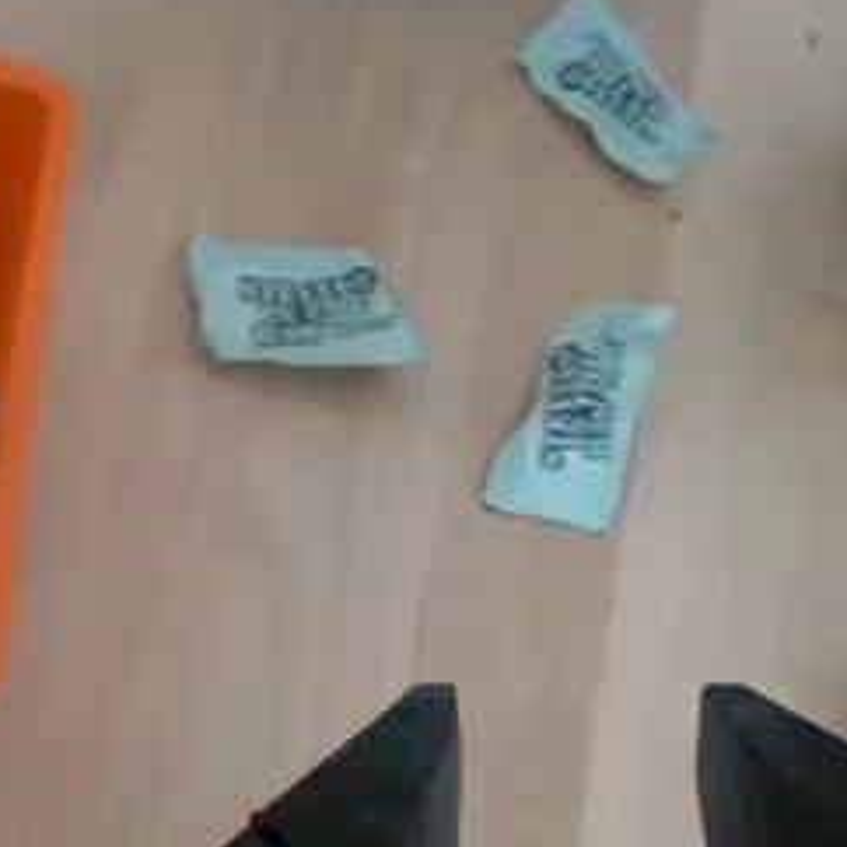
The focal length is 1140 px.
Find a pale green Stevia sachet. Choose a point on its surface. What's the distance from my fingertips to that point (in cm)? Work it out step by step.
Where the fingertips would meet: pixel (573, 734), depth ~ 10.9 cm
Pale green Stevia sachet: pixel (586, 61), depth ~ 30.5 cm
Ahead = object depth - fingertip depth = 30.5 - 10.9 = 19.6 cm
Right of the fingertips ~ 2.3 cm
Down from the fingertips ~ -14.8 cm
Distance = sqrt(ahead**2 + right**2 + down**2) = sqrt(19.6**2 + 2.3**2 + (-14.8)**2) = 24.7 cm
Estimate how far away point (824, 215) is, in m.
0.329
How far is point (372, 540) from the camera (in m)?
0.262
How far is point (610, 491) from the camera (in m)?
0.282
